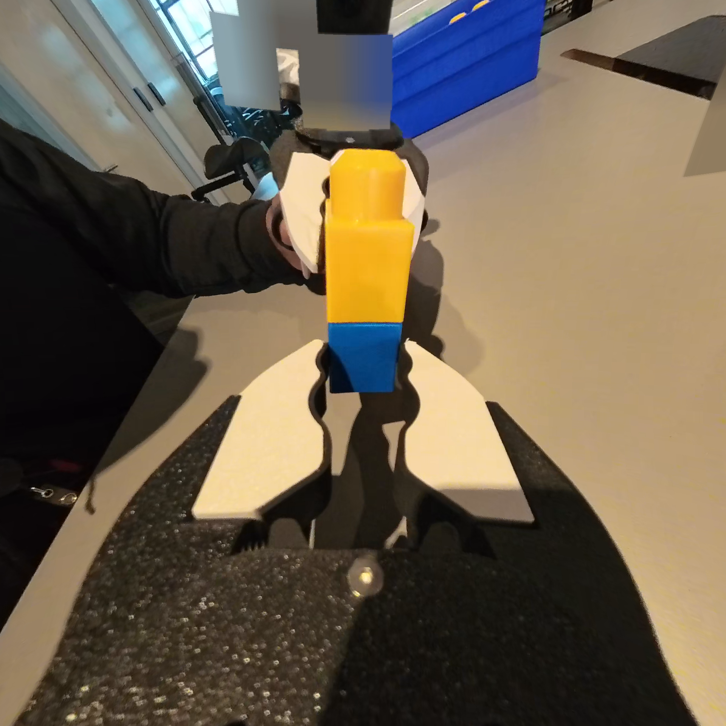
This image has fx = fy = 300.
In this image, the depth of the surface at (661, 56) is roughly 13 inches.
Out of the blue block near (363, 363) and the yellow block near (367, 271), the one further from the camera is the blue block.
From the viewpoint of this photo, the surface at (80, 146) is 78 inches away.
Of the surface at (627, 455) and the surface at (13, 619), the one nearer the lens is the surface at (627, 455).
The offset in depth of the surface at (82, 490) relative to the surface at (683, 239) is 3 inches.
Measured from the camera, the surface at (658, 231) is 8 inches away.
